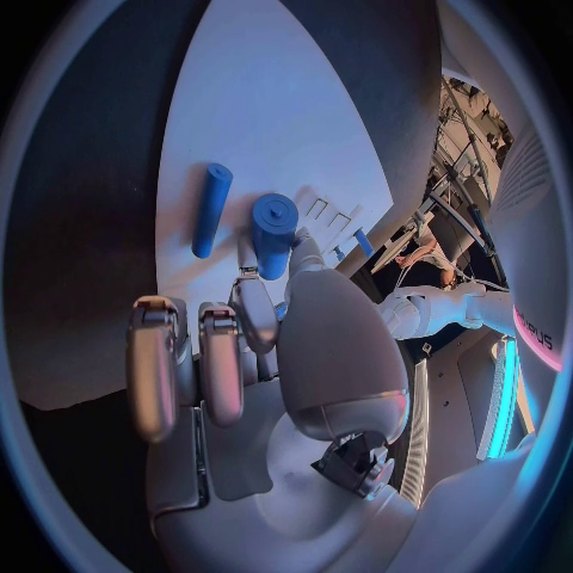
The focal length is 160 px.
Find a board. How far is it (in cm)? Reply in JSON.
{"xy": [263, 106], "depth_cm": 6.4}
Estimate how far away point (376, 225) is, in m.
0.34
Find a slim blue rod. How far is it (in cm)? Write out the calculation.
Location: (210, 211)
Opposite edges: (200, 258), (221, 165)
Size in the image = √((221 - 200)² + (258 - 165)²) = 95 px
Actual size ≈ 5.0 cm
Depth = focal length · actual size / size in the image = 160 · 5.0 / 95 = 8.4 cm
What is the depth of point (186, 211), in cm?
8.5
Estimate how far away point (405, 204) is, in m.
0.36
